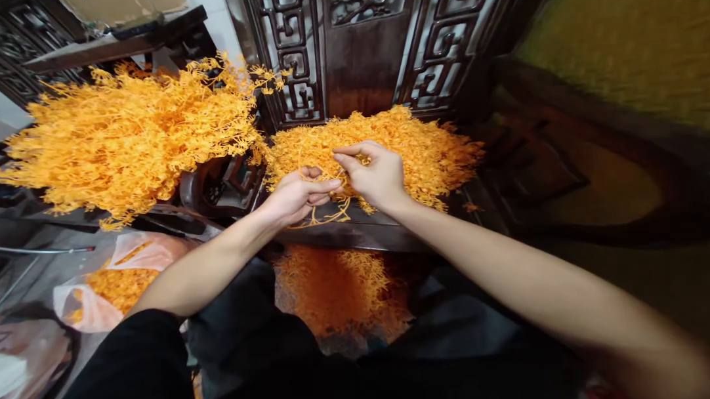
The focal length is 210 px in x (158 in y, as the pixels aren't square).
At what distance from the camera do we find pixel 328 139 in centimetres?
55.4

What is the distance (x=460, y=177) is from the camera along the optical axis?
1.972ft

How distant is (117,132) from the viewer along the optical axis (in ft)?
0.781

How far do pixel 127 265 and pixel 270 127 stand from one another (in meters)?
0.716

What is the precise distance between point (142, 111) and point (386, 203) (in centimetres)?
39.9

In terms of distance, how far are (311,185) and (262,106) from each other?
48.8 centimetres

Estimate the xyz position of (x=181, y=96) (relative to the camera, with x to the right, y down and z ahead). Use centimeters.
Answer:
(-27.6, -22.5, 25.3)

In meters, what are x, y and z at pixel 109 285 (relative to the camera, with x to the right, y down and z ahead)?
(-0.668, 0.334, 0.414)

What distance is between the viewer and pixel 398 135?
55.9cm

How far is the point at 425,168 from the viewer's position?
557 mm

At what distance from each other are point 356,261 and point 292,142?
1.562 ft

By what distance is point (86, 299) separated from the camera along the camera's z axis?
0.372 metres

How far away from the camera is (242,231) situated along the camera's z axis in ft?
0.807

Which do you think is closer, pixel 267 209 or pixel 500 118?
pixel 267 209

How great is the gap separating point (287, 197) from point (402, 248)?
1.103 ft

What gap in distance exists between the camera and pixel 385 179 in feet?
0.947

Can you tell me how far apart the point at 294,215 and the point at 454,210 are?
0.423 metres

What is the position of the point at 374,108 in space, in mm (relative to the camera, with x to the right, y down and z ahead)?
(54, -350, 628)

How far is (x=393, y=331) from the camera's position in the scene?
671 millimetres
